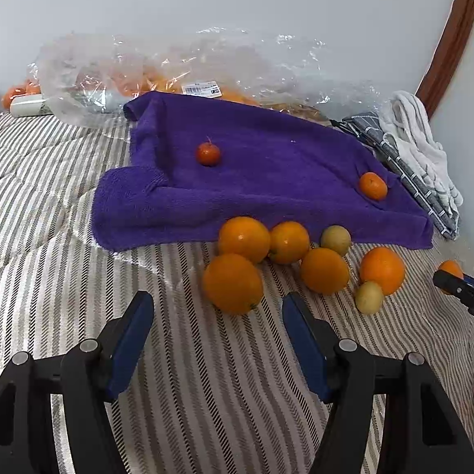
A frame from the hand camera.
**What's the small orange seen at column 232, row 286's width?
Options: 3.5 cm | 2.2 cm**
3.5 cm

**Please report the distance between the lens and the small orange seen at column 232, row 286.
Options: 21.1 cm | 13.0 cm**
13.0 cm

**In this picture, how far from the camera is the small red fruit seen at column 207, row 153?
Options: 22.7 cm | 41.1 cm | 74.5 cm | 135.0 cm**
22.7 cm

